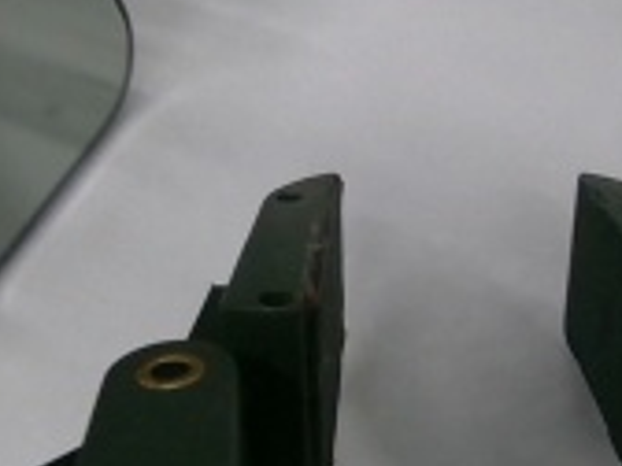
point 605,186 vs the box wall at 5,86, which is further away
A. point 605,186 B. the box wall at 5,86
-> B
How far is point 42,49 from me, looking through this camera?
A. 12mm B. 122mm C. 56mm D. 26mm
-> B
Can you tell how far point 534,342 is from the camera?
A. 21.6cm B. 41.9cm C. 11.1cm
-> C
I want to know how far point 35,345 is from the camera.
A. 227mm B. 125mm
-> B
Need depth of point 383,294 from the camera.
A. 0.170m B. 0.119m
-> B
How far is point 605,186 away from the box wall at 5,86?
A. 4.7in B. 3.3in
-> B
